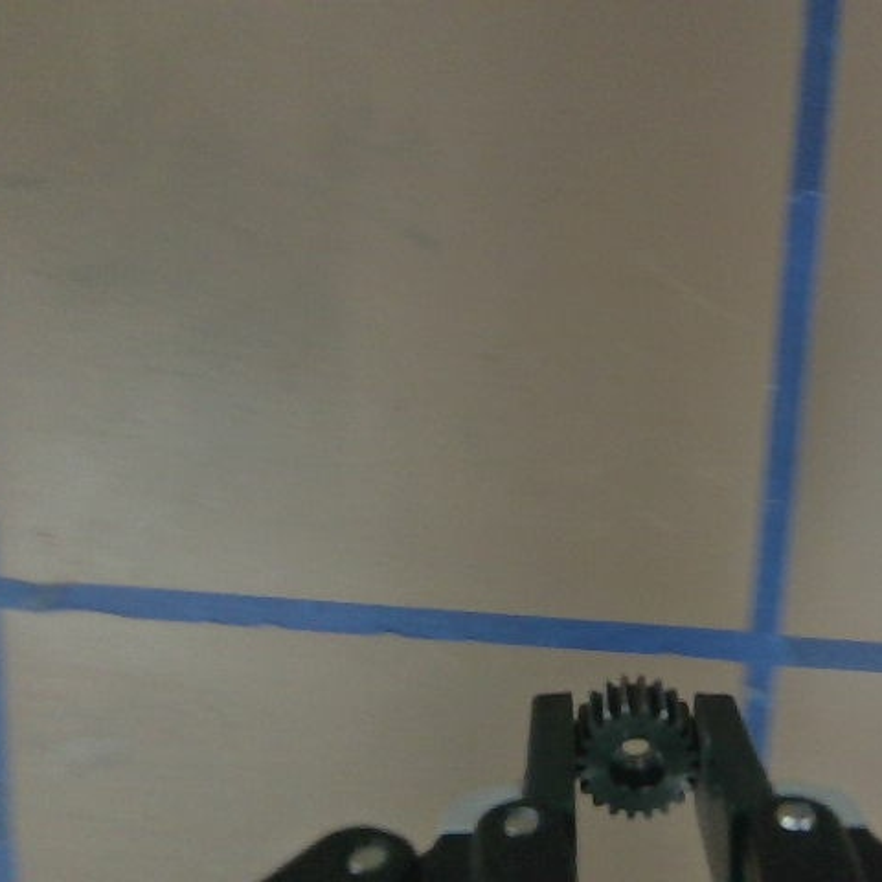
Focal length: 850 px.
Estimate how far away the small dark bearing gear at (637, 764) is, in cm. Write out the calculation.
True size ≈ 2.1 cm
Edge pixels: (637, 680), (637, 813)
Size in pixels = 813 - 680 = 133 px
Depth = focal length × true size / size in pixels = 850 × 2.1 / 133 = 13.4 cm
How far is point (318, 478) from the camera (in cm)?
26.2
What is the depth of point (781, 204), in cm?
25.1
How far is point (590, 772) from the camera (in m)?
0.133
